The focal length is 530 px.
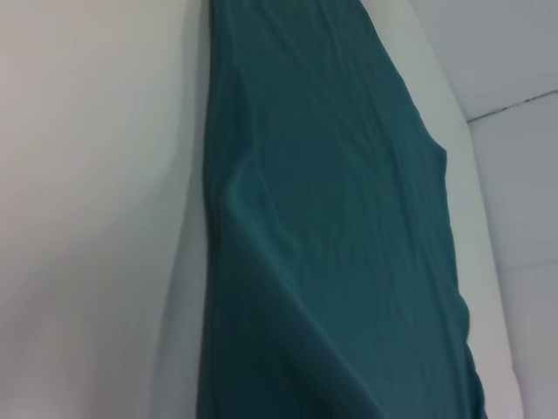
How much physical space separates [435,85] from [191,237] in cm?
84.0

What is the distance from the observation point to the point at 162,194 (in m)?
0.243

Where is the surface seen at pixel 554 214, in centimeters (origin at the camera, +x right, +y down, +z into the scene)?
(53.4, 0.2, 102.0)

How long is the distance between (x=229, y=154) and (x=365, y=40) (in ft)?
1.323

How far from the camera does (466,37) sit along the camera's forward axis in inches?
40.63

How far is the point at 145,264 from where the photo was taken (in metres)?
0.221

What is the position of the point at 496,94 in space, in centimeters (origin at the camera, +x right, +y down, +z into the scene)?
(47.9, -25.5, 115.1)

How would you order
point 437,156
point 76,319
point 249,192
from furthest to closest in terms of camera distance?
point 437,156 → point 249,192 → point 76,319

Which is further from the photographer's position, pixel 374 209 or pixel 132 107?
pixel 374 209

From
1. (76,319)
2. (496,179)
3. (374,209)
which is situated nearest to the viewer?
(76,319)

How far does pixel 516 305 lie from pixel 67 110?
95.2 cm

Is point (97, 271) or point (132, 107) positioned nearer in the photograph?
point (97, 271)

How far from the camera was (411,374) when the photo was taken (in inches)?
18.02

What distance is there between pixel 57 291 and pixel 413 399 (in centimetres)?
35.0

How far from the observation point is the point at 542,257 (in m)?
0.992

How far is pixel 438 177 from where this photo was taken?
0.770 metres

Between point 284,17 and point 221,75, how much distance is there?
155mm

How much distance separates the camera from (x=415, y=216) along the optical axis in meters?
0.611

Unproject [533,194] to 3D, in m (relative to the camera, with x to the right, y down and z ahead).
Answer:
(0.514, -0.038, 1.062)

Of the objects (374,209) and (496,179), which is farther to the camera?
(496,179)

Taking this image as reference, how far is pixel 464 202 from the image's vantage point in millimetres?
915

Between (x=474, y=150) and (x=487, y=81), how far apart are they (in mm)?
151

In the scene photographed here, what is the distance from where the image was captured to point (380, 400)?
38.6 centimetres
